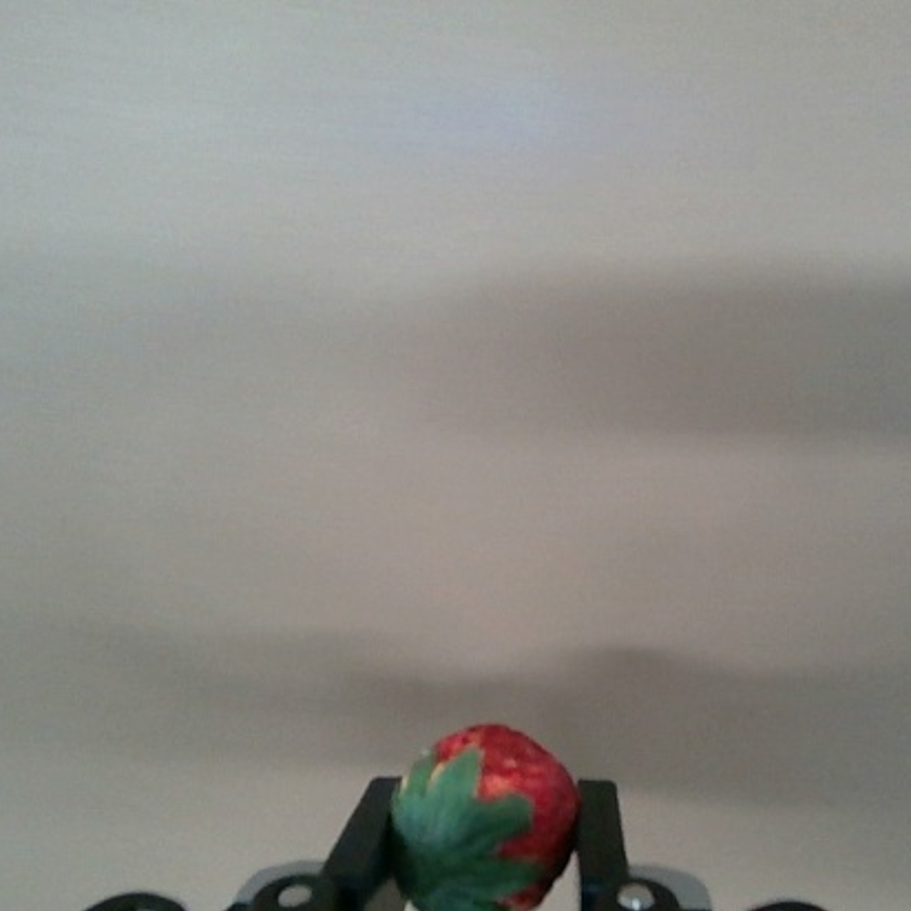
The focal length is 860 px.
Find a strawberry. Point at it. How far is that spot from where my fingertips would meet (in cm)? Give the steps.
Where the fingertips would meet: at (495, 830), depth ≈ 16.4 cm
Strawberry: at (485, 808), depth ≈ 12.9 cm
Ahead = object depth − fingertip depth = 12.9 − 16.4 = -3.5 cm
Right of the fingertips ≈ 0.1 cm
Down from the fingertips ≈ -1.6 cm
Straight-line distance = √(ahead² + right² + down²) = √((-3.5)² + 0.1² + (-1.6)²) = 3.8 cm
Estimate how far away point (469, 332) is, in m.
0.168
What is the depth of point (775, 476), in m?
0.174
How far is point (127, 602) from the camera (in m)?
0.195
